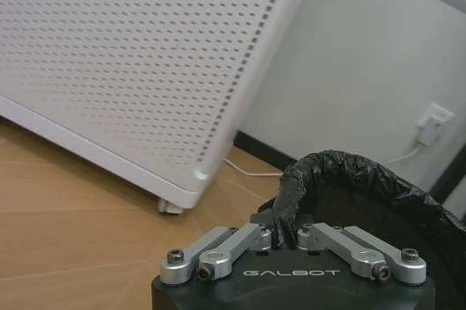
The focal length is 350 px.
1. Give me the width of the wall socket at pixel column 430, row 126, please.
7.3 cm
